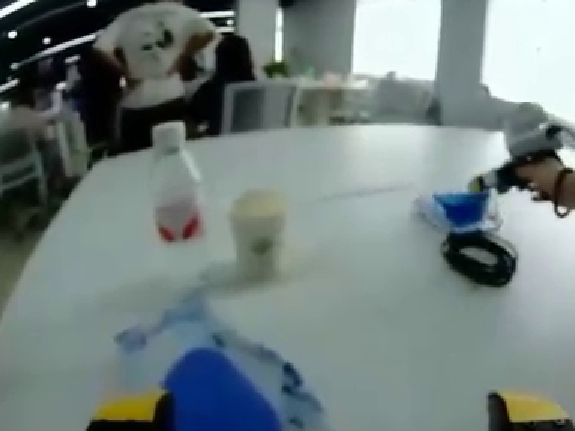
Straight-line distance, the spot at (206, 198) to the spot at (479, 316)?
A: 69 centimeters
B: 46 centimeters
B
Estimate the camera's range to the spot at (470, 84).
A: 139 centimeters
B: 220 centimeters
A
Figure out whether the spot at (479, 316) or the spot at (129, 107) is nearer the camera.
A: the spot at (129, 107)
B: the spot at (479, 316)
B
Give me the range from the camera to the spot at (556, 78).
A: 232 centimeters
B: 159 centimeters
B
Quick one: how much further out is the spot at (206, 198) than the spot at (129, 322)?
A: 27 centimeters
B: 18 centimeters
C: 12 centimeters
A
What is the depth value of the spot at (222, 177)?
A: 64 centimeters
B: 129 centimeters
A
Between the spot at (129, 322) and the spot at (556, 78), how far is it?
A: 132 centimeters
B: 276 centimeters
C: 575 centimeters
D: 1199 centimeters
B
